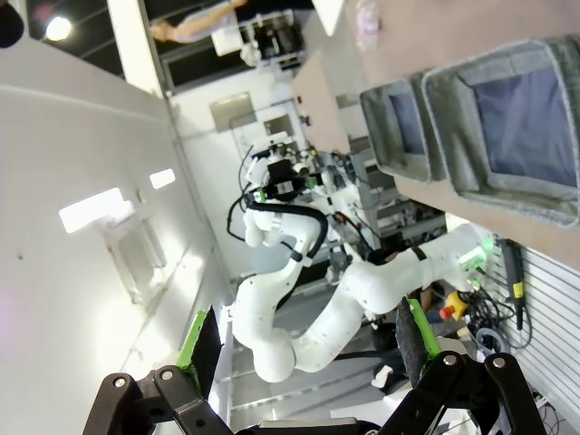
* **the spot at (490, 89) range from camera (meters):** 0.42
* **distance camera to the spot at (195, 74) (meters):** 5.43
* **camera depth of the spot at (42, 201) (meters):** 1.72
